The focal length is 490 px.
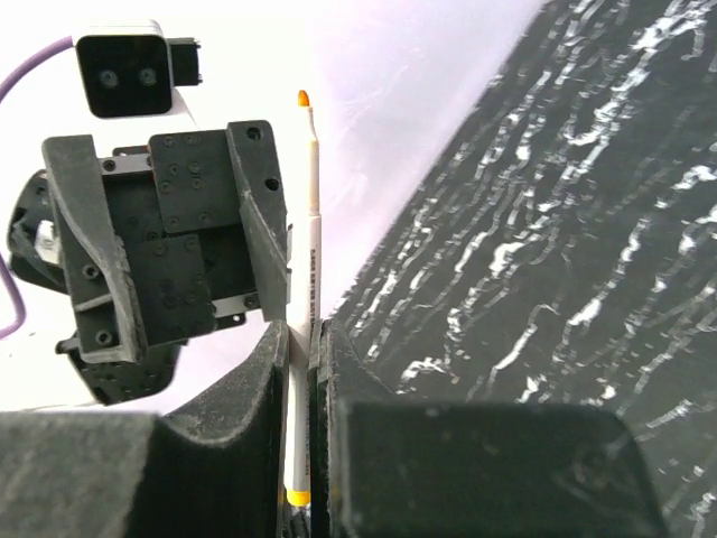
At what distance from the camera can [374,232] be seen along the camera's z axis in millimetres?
746

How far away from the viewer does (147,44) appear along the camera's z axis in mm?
228

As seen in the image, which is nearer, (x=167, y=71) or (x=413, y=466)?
(x=413, y=466)

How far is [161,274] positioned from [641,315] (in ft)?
1.03

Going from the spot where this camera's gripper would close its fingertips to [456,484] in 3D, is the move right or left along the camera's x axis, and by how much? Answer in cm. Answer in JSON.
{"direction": "right", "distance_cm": 2.3}

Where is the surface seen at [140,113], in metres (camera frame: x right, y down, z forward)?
(-0.112, -0.080, 0.244)

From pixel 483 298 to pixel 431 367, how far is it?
8.5 centimetres

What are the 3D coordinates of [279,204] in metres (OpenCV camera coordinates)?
(-0.036, -0.029, 0.219)

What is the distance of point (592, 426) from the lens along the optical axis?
0.04 metres

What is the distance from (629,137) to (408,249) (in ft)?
0.94

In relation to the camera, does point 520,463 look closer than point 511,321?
Yes

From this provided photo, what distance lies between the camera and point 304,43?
646mm

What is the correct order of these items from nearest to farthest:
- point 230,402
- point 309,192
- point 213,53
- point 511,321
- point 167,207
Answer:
point 230,402, point 309,192, point 167,207, point 511,321, point 213,53

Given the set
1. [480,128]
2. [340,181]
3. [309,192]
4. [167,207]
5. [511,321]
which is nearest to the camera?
[309,192]

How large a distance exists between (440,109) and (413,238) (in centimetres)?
21.5

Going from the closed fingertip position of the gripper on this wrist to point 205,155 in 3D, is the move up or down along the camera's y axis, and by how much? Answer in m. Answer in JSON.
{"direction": "up", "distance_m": 0.075}

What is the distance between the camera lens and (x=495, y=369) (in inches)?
16.68

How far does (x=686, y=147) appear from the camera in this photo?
38.6 cm

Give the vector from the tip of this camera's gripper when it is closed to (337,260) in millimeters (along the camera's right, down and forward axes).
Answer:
(-16, -31, 603)

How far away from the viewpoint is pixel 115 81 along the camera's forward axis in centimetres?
23.0

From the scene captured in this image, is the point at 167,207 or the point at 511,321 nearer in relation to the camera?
the point at 167,207

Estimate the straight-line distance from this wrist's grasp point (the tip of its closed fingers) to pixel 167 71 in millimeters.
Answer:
169

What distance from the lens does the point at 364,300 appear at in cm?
67.8

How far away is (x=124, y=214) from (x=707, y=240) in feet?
1.18

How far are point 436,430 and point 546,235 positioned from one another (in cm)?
45.7

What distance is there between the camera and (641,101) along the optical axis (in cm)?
44.8

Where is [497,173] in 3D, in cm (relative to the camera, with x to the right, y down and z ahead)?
(16.1, -11.1, 57.3)
